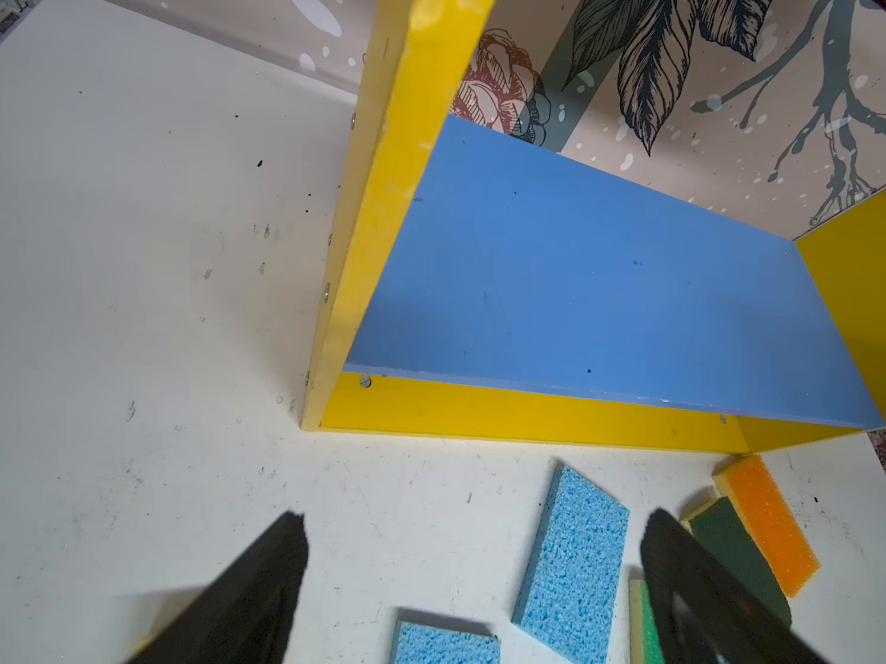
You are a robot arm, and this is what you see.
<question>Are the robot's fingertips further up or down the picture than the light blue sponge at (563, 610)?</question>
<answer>up</answer>
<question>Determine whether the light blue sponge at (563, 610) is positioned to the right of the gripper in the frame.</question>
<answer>yes</answer>
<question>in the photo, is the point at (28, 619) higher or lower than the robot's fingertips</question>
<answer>lower</answer>
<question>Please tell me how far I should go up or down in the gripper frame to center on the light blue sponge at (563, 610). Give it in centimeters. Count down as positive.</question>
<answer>25.0</answer>
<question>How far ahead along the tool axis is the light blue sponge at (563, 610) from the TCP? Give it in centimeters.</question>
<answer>11.2</answer>
